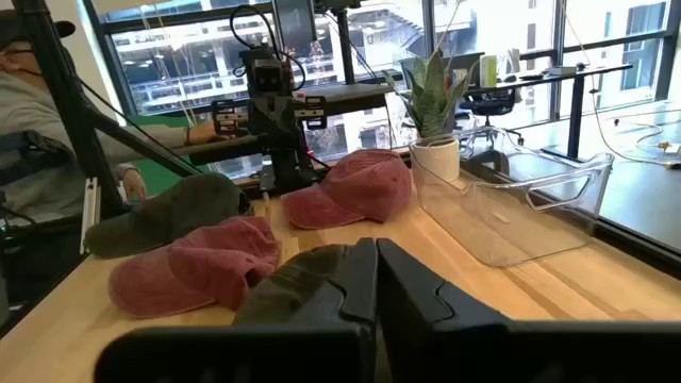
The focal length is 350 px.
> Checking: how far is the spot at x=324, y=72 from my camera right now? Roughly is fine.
289 cm, roughly.
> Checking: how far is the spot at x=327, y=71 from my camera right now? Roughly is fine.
289 cm, roughly.
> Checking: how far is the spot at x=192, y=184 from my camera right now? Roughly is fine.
60 cm, roughly.
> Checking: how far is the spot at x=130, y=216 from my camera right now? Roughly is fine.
60 cm, roughly.
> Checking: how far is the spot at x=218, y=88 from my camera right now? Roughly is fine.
306 cm, roughly.
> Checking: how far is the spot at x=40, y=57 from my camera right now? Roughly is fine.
59 cm, roughly.
